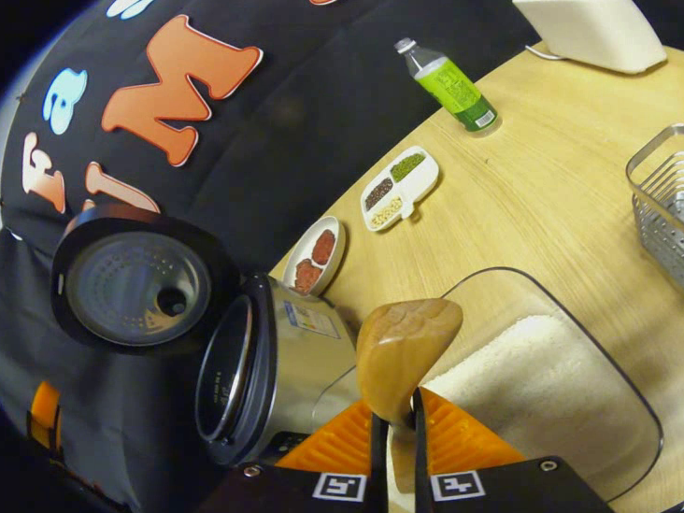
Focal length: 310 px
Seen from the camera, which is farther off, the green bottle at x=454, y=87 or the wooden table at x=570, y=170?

the green bottle

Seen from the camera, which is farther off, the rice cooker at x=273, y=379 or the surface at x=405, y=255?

the surface at x=405, y=255

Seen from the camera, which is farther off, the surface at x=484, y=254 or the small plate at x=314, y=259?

the small plate at x=314, y=259

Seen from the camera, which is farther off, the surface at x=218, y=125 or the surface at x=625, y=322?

the surface at x=218, y=125

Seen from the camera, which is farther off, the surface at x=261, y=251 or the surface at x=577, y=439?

the surface at x=261, y=251

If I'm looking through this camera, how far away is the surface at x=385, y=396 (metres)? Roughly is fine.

0.10 metres

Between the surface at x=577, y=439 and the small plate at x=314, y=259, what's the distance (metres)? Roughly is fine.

0.54 metres

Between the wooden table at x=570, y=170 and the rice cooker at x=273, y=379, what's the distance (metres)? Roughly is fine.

0.36 metres

